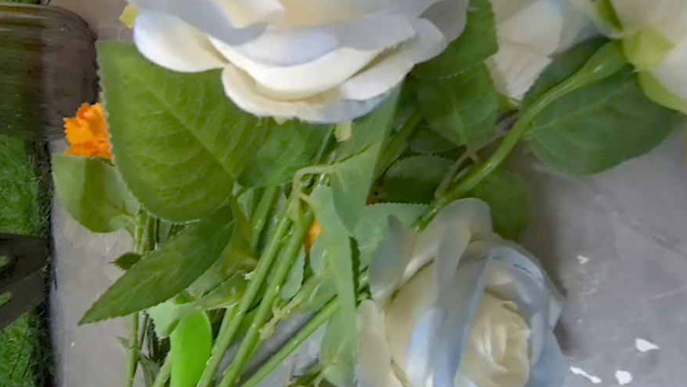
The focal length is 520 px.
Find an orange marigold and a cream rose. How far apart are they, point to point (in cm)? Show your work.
Orange marigold: pixel (88, 133), depth ≈ 30.2 cm
Cream rose: pixel (461, 371), depth ≈ 14.7 cm
Offset across the image ≈ 20.6 cm
Depth offset = 30.2 - 14.7 = 15.5 cm
Distance = sqrt(offset across the image^2 + depth offset^2) = sqrt(20.6^2 + 15.5^2) = 25.8 cm
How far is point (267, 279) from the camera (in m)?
0.226
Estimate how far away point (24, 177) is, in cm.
46.7
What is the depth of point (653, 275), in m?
0.174
